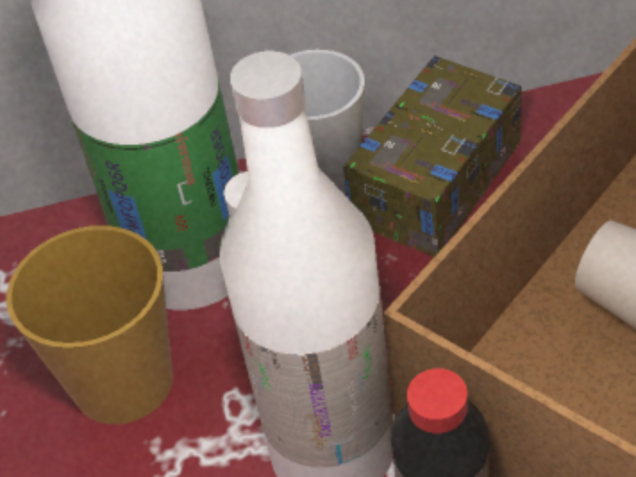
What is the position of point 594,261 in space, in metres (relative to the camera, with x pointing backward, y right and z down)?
(-0.762, 0.169, 0.014)

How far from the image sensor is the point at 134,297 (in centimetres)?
79.6

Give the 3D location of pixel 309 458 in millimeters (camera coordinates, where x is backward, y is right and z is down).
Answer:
(-704, -4, 122)

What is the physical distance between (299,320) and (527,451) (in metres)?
0.16

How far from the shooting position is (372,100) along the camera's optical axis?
1.34m

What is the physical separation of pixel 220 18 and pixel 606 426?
629 millimetres

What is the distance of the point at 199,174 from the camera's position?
0.76 metres

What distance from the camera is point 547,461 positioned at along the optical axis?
665 millimetres

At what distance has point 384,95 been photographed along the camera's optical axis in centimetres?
134.1

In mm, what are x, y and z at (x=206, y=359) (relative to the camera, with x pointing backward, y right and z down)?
(-817, -70, 77)

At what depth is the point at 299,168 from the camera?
0.56 meters

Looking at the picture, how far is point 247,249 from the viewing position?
1.954ft

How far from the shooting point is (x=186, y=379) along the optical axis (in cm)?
80.8

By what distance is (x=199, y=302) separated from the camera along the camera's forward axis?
2.759 ft
